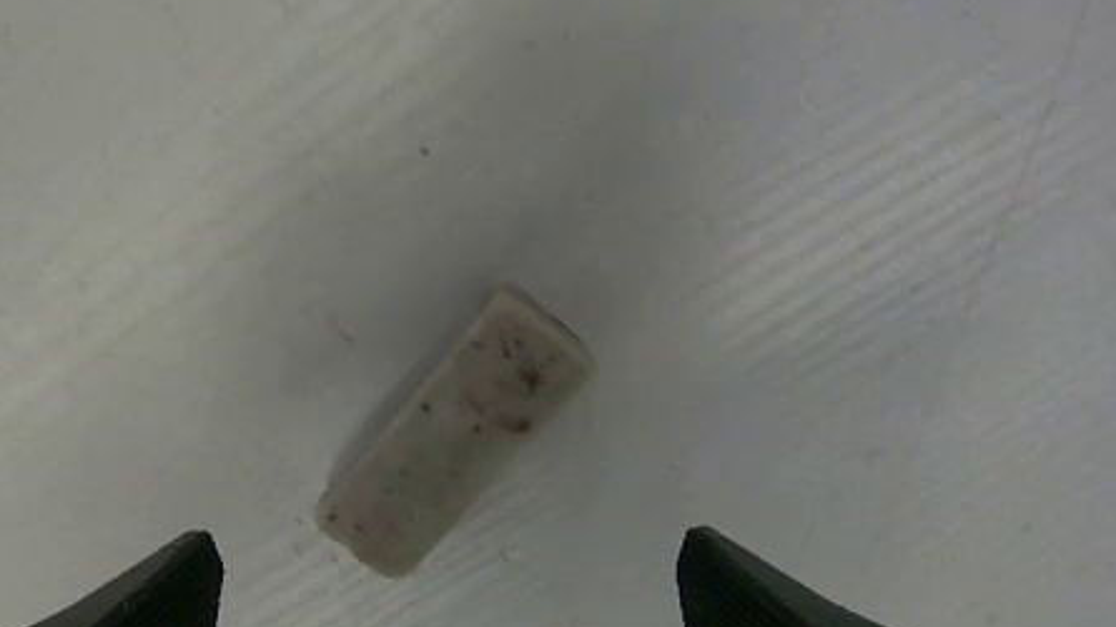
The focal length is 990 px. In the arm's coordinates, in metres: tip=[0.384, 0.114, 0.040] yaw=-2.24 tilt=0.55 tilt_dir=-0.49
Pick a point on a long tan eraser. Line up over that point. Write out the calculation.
Long tan eraser: at (492, 389)
Spot straight below the gripper: (464, 482)
Error right in the picture ≈ 0.004 m
Error up in the picture ≈ 0.017 m
Picture right, in the arm's axes = (cos(yaw), sin(yaw)) = (cos(-2.24), sin(-2.24)) = (-0.620, -0.784)
Picture up, in the arm's axes = (-sin(yaw), cos(yaw)) = (0.784, -0.620)
Move = error right · picture right + error up · picture up = 0.004 · (-0.620, -0.784) + 0.017 · (0.784, -0.620) = (0.011, -0.014) m
Target = tip + move = (0.384, 0.114) + (0.011, -0.014) = (0.395, 0.100) m
Distance to move = √(0.011² + (-0.014)²) = 0.018 m
Lined up already (within 0.02 m)? 0.018 < 0.02, so yes
